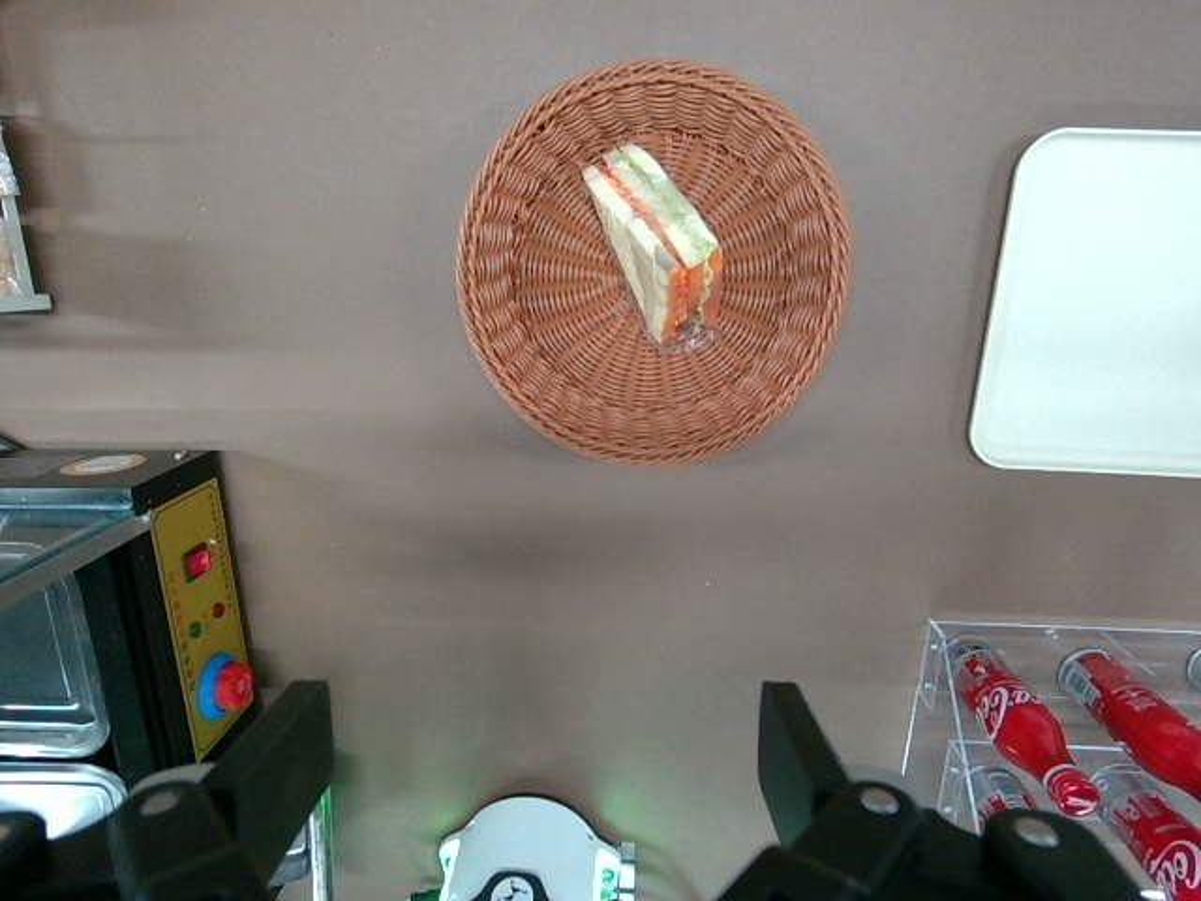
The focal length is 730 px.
Input: Wider than 0.71 m? I mean the round reddish-brown basket. Return a boolean.
Output: False
Input: Estimate the camera's range to the round reddish-brown basket. Answer in meters. Number only.
Output: 0.60
Input: I want to know how far the cream tray is from the camera. Answer in meters. Number only.
Output: 0.58
Input: Tell me which of the sandwich and the yellow control box sits nearer to the lens.
Output: sandwich
